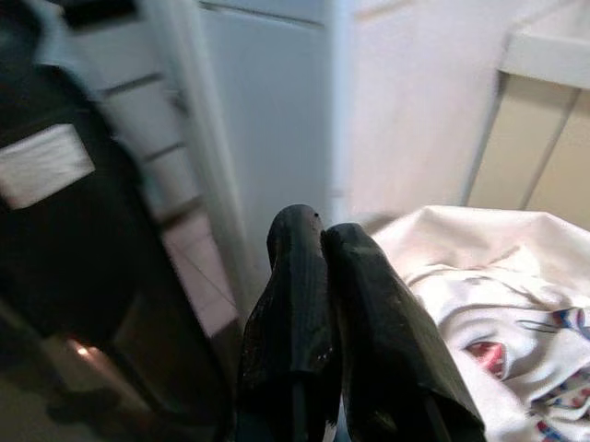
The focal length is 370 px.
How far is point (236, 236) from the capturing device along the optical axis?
1.310 ft

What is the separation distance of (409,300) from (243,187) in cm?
28.1

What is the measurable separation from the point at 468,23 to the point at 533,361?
0.230m

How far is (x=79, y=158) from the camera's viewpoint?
32.4 cm

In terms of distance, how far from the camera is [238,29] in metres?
0.232

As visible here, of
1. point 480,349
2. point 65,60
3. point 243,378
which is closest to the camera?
point 243,378

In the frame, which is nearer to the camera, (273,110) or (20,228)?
(273,110)

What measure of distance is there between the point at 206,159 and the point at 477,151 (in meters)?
0.275

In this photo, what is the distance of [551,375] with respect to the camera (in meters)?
0.213

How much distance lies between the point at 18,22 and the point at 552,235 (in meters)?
0.417

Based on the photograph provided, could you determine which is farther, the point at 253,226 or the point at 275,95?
the point at 253,226

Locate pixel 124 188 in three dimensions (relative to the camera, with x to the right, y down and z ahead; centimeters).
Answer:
(-17.0, -2.8, 37.4)

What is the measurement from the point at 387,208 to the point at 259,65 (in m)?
0.155

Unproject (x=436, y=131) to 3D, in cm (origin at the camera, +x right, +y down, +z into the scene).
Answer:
(11.7, -7.0, 30.8)

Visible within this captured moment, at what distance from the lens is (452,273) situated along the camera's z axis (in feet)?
0.867

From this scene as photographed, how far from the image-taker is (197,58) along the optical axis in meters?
0.278

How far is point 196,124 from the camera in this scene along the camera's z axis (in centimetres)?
31.6

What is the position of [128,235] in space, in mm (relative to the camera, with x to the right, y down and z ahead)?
(-178, 21, 399)

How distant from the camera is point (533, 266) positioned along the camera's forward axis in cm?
27.4

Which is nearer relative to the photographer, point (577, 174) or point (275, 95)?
point (275, 95)

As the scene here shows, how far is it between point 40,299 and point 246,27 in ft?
1.035

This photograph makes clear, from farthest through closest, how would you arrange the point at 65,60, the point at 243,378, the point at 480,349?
1. the point at 65,60
2. the point at 480,349
3. the point at 243,378

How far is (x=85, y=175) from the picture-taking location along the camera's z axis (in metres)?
0.334
